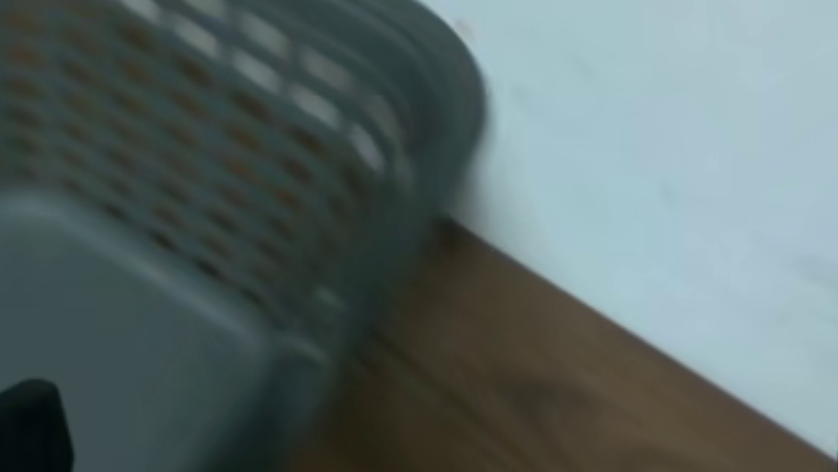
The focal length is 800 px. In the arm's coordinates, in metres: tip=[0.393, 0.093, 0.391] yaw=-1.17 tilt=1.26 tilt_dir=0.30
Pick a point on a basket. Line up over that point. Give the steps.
Basket: at (72, 130)
Where the gripper would land: below the picture
Offset right in the picture ~ -0.142 m
Offset up in the picture ~ 0.293 m
Picture right, in the arm's axes = (cos(yaw), sin(yaw)) = (cos(-1.17), sin(-1.17)) = (0.390, -0.921)
Picture up, in the arm's axes = (-sin(yaw), cos(yaw)) = (0.921, 0.390)
Move = offset right * picture right + offset up * picture up = -0.142 * (0.390, -0.921) + 0.293 * (0.921, 0.390) = (0.214, 0.245) m
Target = tip + move = (0.393, 0.093) + (0.214, 0.245) = (0.607, 0.338) m
Distance to move = sqrt(0.214**2 + 0.245**2) = 0.325 m
Lined up already (within 0.02 m)? 0.325 >= 0.02, so no
